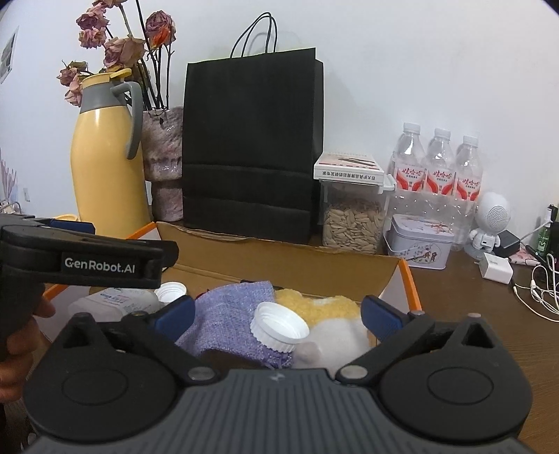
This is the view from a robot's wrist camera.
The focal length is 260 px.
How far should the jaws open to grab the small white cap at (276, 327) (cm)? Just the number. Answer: 3.6
